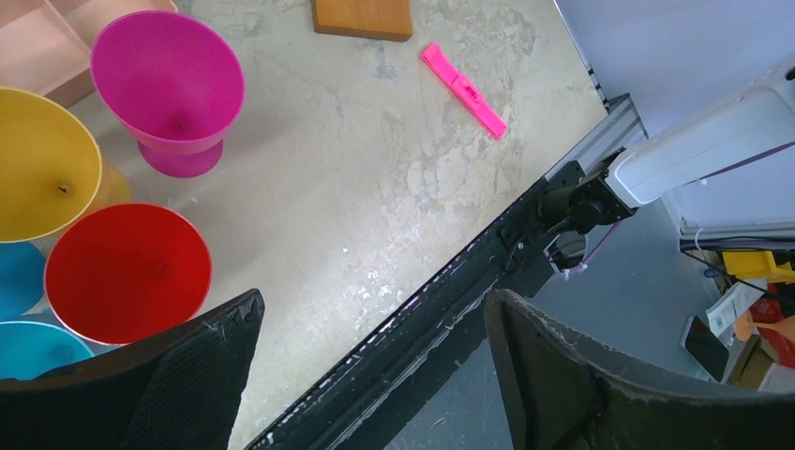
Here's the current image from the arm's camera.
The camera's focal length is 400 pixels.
Q1. Would shifting the gripper to the left, as the camera sees it, shrink its sideways misalignment with the yellow cup at (62, 183)?
A1. yes

Q2. To hide the magenta cup at (167, 70), which half of the photo should you cover, the left or right?
A2. left

